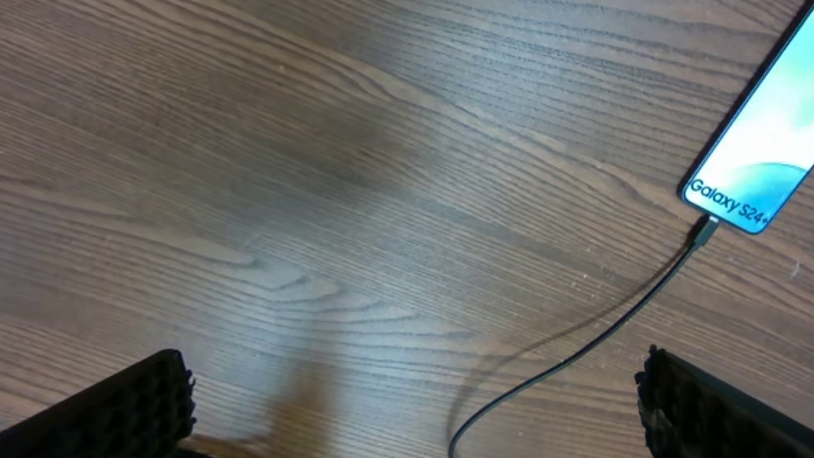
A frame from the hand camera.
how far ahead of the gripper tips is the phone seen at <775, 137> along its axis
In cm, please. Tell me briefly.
Something like 23.3 centimetres.
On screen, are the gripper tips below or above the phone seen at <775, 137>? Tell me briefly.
In the 2D image, the gripper tips are below the phone seen at <775, 137>.
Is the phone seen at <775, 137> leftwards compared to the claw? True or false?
false
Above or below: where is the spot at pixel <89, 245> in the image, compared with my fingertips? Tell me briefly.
The spot at pixel <89, 245> appears above the fingertips in the image.
